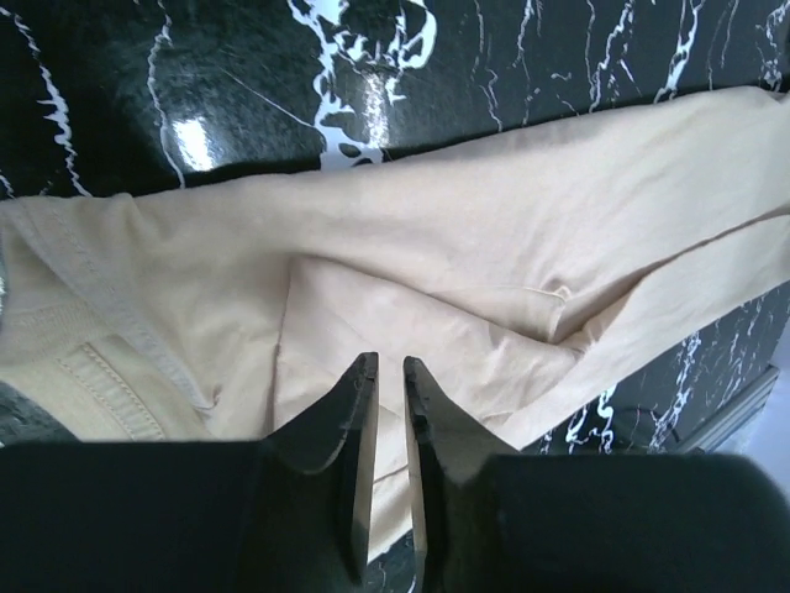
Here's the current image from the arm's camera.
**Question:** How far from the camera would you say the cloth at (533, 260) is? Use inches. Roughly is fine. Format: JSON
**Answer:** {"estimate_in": 11}

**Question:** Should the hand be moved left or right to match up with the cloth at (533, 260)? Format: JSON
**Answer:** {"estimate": "right"}

